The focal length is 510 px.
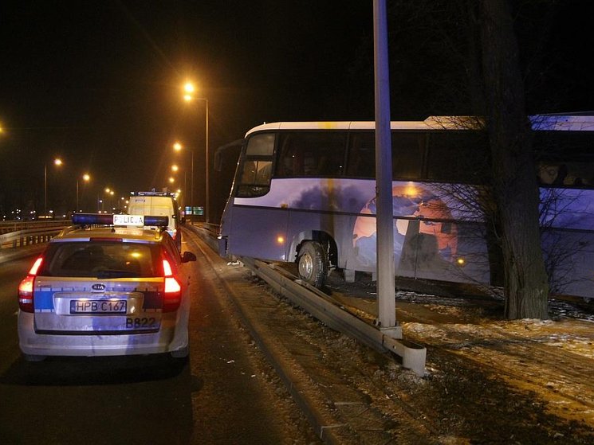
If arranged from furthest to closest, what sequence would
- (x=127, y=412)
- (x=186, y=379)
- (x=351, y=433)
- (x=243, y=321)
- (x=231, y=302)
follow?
(x=231, y=302) > (x=243, y=321) > (x=186, y=379) > (x=127, y=412) > (x=351, y=433)

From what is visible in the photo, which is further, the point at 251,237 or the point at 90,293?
the point at 251,237

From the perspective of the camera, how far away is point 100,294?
562 centimetres

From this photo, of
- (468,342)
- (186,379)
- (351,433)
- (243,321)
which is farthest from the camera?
(243,321)

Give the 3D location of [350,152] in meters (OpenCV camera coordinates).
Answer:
(1.23, -1.61, 11.62)

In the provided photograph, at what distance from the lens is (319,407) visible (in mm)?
4836

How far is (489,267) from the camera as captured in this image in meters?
10.3

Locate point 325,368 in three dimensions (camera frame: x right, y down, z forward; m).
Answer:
(0.35, 1.78, 6.14)

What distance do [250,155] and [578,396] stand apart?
9.68 metres

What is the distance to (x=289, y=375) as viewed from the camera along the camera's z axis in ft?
18.9

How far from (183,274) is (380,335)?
2.63 m

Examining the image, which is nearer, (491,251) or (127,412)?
(127,412)

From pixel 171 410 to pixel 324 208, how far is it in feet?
24.1

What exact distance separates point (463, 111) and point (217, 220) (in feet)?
168

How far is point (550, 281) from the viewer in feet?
31.3

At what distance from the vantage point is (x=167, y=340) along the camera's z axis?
584 centimetres

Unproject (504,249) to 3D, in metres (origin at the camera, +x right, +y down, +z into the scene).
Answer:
(3.73, 0.49, 9.05)

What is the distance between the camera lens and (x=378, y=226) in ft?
21.5

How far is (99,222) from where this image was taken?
284 inches

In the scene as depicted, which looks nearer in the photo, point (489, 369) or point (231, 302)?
point (489, 369)

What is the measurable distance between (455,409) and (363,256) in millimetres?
6772

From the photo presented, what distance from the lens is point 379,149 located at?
669 cm

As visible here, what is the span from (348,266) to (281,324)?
11.1 feet
